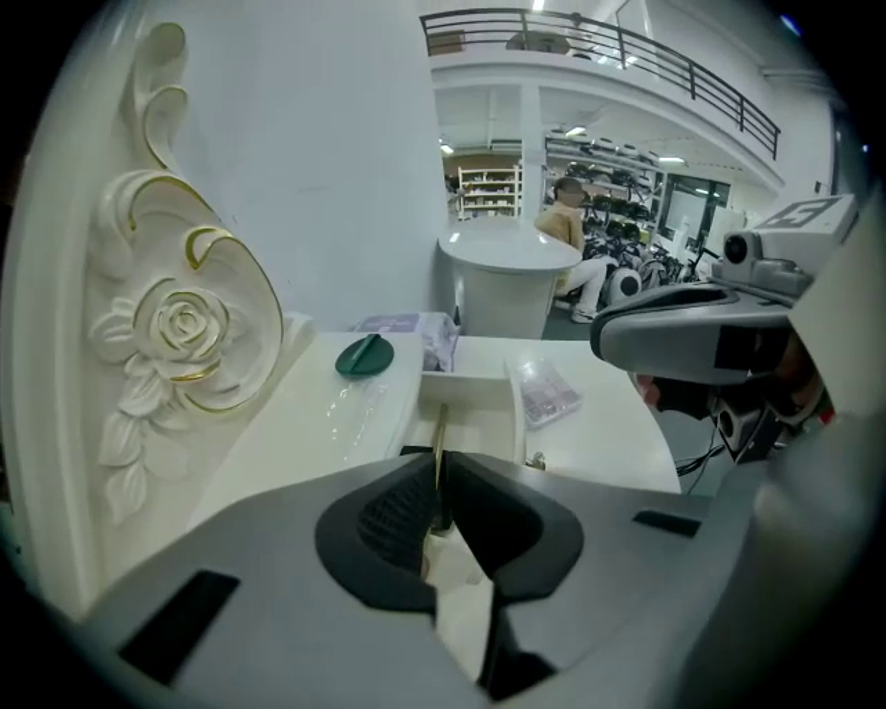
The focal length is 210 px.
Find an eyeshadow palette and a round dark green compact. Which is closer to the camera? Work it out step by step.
Eyeshadow palette: pixel (548, 392), depth ≈ 24.6 cm
Round dark green compact: pixel (366, 357), depth ≈ 17.9 cm
Depths: 17.9 < 24.6
Closer to the camera: round dark green compact
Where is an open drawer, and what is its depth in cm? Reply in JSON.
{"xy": [474, 398], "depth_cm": 21.7}
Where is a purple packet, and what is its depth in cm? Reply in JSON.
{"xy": [438, 341], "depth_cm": 26.0}
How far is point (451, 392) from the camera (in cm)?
22.0
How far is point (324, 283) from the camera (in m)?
0.282
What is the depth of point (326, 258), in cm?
27.9
